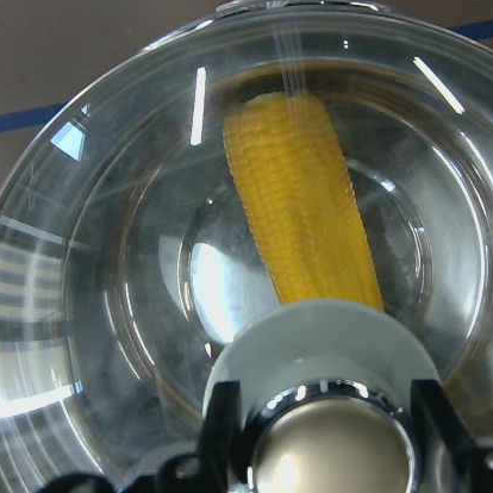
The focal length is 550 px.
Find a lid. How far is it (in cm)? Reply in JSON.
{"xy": [116, 275], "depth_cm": 24.4}
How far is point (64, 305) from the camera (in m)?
0.218
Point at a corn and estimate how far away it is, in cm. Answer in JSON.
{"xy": [287, 164], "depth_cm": 23.5}
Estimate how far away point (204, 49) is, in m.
0.198
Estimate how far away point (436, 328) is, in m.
0.291
